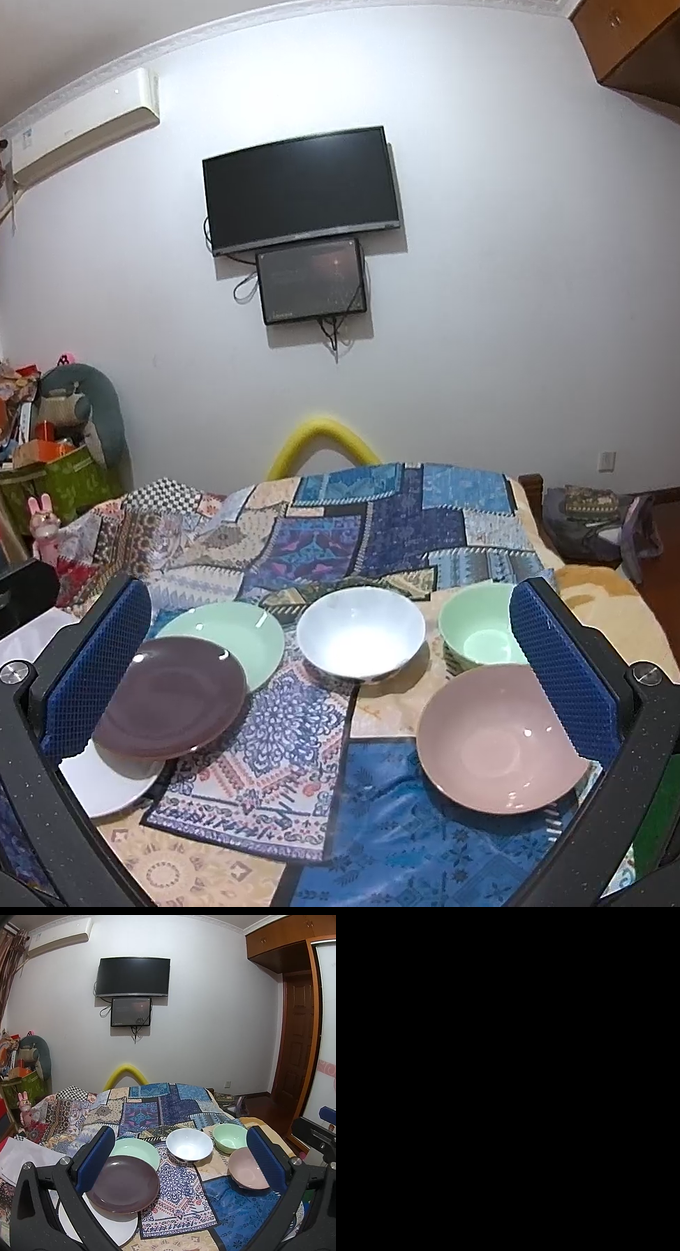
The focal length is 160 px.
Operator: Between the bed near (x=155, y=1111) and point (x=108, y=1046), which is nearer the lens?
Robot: Of the two, point (x=108, y=1046) and the bed near (x=155, y=1111), the one nearest the camera is the bed near (x=155, y=1111).
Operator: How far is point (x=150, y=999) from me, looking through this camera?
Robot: Relative to the camera, point (x=150, y=999) sits at a depth of 1.40 meters.
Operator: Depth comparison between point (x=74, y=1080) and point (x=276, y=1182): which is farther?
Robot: Comparing how far point (x=74, y=1080) and point (x=276, y=1182) are from the camera, the farther is point (x=74, y=1080).
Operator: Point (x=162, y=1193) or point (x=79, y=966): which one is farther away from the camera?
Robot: Of point (x=162, y=1193) and point (x=79, y=966), the one with the larger depth is point (x=79, y=966).
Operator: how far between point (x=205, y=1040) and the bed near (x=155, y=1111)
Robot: Measured in 3D, the distance from point (x=205, y=1040) to the bed near (x=155, y=1111) is 1.20 meters.
